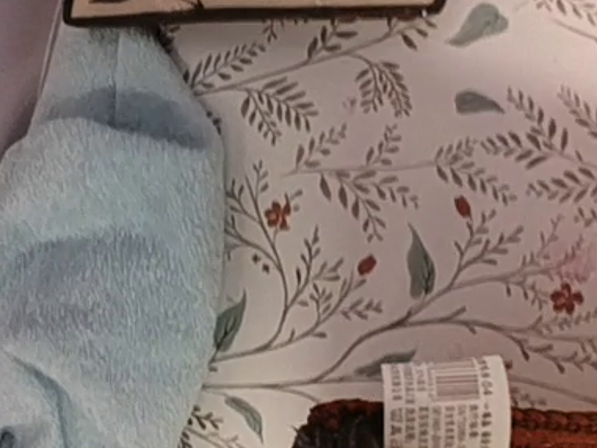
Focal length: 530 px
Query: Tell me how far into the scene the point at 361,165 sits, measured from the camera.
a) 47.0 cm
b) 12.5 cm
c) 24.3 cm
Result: c
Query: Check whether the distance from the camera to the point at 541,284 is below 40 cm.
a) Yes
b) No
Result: a
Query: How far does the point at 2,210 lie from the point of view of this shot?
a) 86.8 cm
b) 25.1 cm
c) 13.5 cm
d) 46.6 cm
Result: b
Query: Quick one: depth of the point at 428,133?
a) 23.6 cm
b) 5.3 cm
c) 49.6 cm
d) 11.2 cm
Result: a
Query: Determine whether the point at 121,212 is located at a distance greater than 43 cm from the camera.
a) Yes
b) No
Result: b
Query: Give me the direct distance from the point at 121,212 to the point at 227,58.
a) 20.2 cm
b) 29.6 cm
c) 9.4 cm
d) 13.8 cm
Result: c
